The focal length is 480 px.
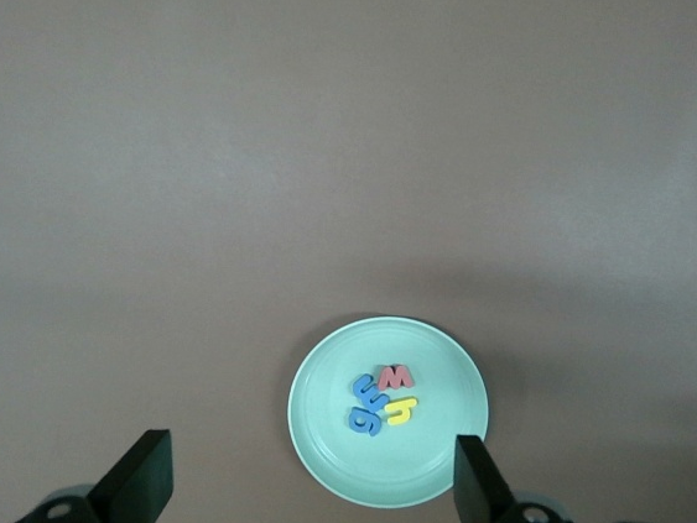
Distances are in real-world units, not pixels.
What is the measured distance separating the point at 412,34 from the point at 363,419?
1.277 ft

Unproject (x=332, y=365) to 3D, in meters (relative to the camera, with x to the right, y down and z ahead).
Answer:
(-0.017, 0.107, 0.489)

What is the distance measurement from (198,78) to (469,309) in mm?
357

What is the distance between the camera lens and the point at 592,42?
471 mm

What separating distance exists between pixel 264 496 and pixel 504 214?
1.284ft

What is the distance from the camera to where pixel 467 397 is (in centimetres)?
48.5

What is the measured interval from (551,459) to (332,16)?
1.657ft

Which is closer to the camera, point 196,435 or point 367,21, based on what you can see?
point 367,21

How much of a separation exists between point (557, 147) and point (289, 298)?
0.308 m

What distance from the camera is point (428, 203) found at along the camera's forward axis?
483 mm

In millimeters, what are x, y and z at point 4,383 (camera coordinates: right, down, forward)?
(-369, 132, 502)

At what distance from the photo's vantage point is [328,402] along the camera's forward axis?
1.622 ft

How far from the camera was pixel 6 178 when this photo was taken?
486 millimetres

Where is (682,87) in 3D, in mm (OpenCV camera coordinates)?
(326, -170, 473)

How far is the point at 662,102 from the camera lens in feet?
1.554

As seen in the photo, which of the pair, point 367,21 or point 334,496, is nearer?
point 367,21

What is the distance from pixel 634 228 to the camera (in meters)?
0.482

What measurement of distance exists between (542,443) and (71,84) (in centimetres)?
60.7

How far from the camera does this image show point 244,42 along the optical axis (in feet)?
1.553

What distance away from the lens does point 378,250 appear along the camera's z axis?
48.7 cm
